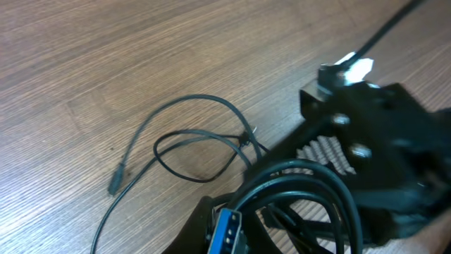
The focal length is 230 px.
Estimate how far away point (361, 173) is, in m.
0.103
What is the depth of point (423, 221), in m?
0.121
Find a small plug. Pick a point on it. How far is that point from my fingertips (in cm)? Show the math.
Where the fingertips would meet: pixel (223, 208), depth ≈ 9.5 cm
Small plug: pixel (116, 179), depth ≈ 25.3 cm
Ahead = object depth - fingertip depth = 25.3 - 9.5 = 15.8 cm
Right of the fingertips ≈ -12.0 cm
Down from the fingertips ≈ 2.4 cm
Total distance = √(ahead² + right² + down²) = √(15.8² + (-12.0)² + 2.4²) = 20.0 cm
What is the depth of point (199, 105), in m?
0.301
